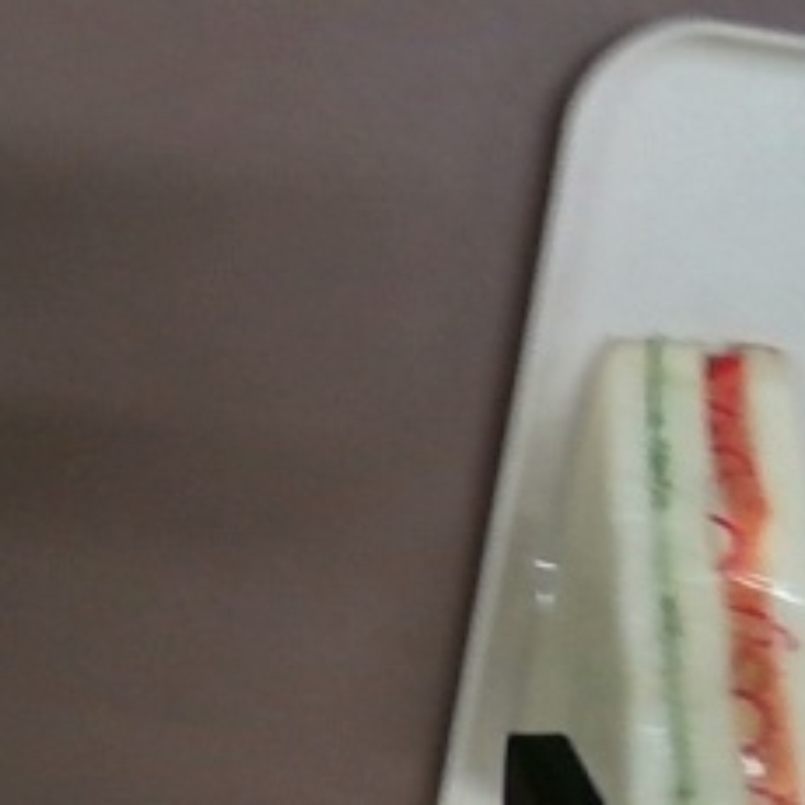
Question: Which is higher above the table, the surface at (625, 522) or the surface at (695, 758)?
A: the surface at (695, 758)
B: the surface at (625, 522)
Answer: A

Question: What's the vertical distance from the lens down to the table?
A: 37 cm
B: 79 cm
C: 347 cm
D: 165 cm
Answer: A

